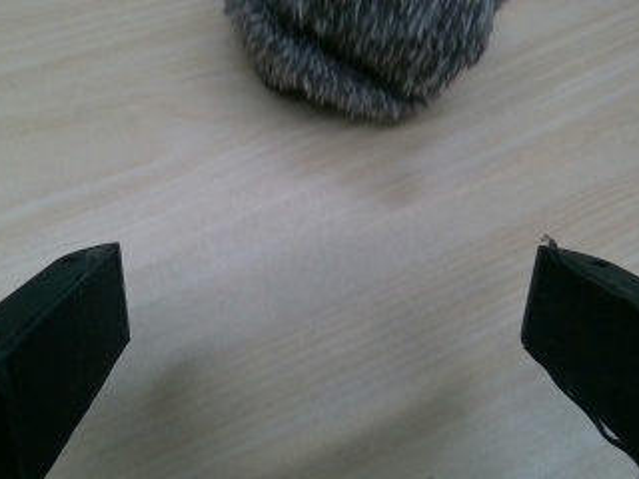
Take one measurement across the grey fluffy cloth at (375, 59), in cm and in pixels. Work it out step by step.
Actual size ≈ 7.1 cm
Edge pixels: (252, 59), (476, 59)
Size in pixels = 476 - 252 = 224 px
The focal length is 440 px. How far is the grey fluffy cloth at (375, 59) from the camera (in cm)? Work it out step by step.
Distance from the camera = focal length × actual size / size in pixels = 440 × 7.1 / 224 = 13.9 cm
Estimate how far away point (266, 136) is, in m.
0.146
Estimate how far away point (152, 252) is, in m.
0.126
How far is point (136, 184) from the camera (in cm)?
13.7
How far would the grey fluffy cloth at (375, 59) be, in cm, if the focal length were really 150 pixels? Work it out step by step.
Distance from the camera = focal length × actual size / size in pixels = 150 × 7.1 / 224 = 4.8 cm
